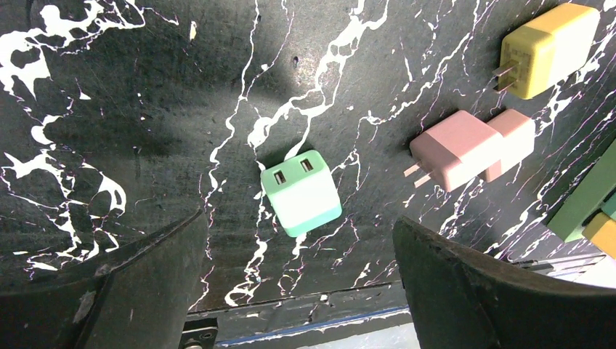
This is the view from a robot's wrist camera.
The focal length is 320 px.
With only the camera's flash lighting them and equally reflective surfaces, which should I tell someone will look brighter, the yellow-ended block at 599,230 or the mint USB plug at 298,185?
The mint USB plug.
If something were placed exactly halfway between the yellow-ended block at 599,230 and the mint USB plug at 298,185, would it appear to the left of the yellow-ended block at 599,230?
Yes.
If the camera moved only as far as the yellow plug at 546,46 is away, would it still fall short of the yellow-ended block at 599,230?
Yes.
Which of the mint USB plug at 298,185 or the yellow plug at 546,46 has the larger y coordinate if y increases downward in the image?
The mint USB plug.
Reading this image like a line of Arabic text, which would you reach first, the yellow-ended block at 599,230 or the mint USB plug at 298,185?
The yellow-ended block.
